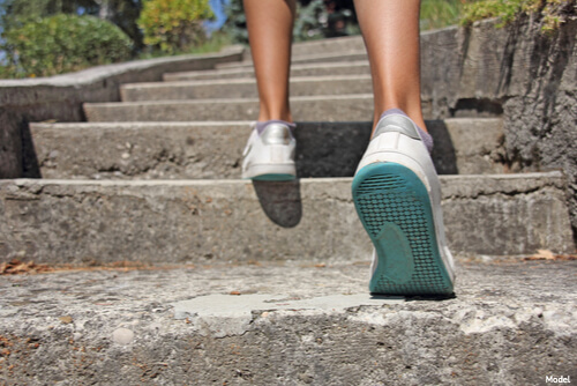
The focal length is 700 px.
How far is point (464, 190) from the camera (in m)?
1.096
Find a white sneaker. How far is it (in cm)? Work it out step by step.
Position in the image: (403, 212)
Edge pixels: (387, 117), (417, 292)
Size in the image = √((417 - 387)² + (292 - 117)²) = 178 px
Real size ≈ 19.7 cm
Distance = focal length × real size / size in the image = 700 × 19.7 / 178 = 77.5 cm
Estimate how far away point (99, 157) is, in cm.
130.6
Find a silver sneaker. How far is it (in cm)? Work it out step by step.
Position in the image: (270, 154)
Edge pixels: (260, 179), (282, 123)
Size in the image = √((282 - 260)² + (179 - 123)²) = 60 px
Real size ≈ 9.1 cm
Distance = focal length × real size / size in the image = 700 × 9.1 / 60 = 106.2 cm
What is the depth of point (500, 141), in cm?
128.0
